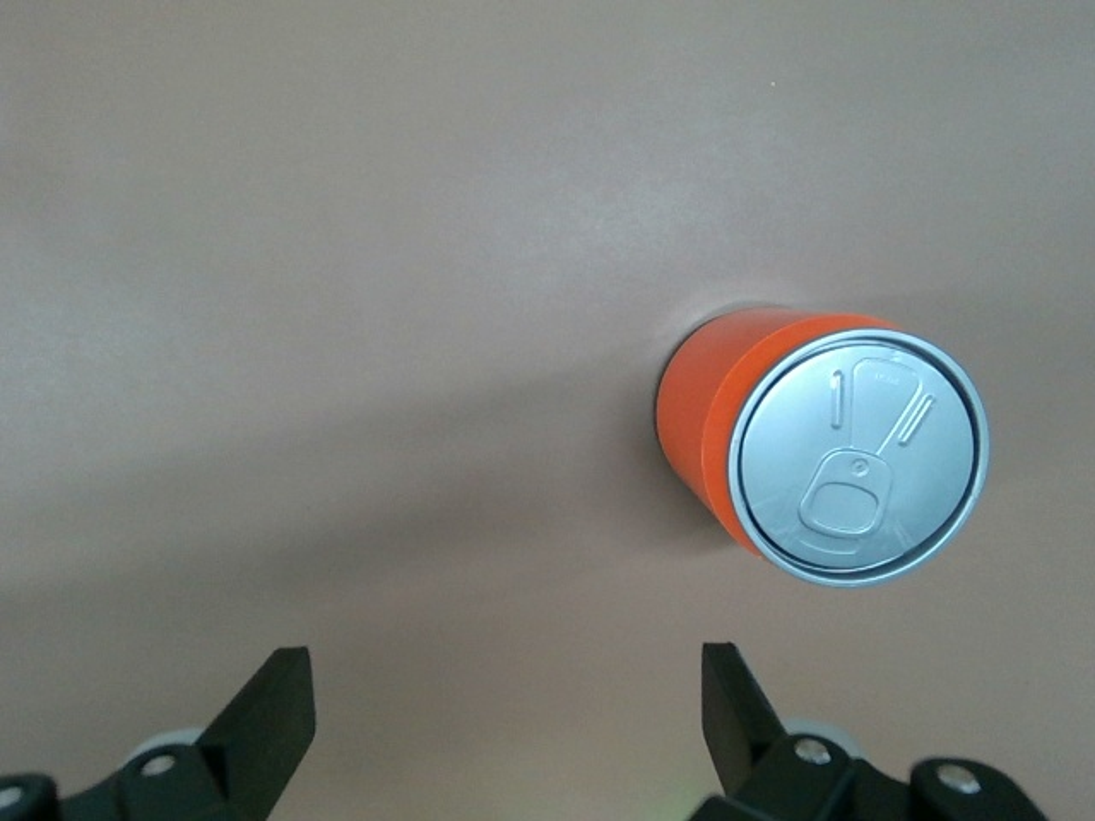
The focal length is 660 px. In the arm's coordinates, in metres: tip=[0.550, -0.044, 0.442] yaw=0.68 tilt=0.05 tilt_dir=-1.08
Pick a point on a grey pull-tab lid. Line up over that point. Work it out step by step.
Grey pull-tab lid: pixel (856, 464)
Spot straight below the gripper: (539, 399)
Offset right in the image ≈ 0.203 m
Offset up in the image ≈ -0.016 m
Image right, in the arm's axes = (cos(yaw), sin(yaw)) = (cos(0.68), sin(0.68)) = (0.778, 0.629)
Image up, in the arm's axes = (-sin(yaw), cos(yaw)) = (-0.629, 0.778)
Move = offset right × image right + offset up × image up = 0.203 × (0.778, 0.629) + (-0.016) × (-0.629, 0.778) = (0.168, 0.115) m
Target = tip + move = (0.550, -0.044) + (0.168, 0.115) = (0.718, 0.071) m
Distance to move = √(0.168² + 0.115²) = 0.204 m
Already lined up (within 0.02 m)? 0.204 ≥ 0.02, so no
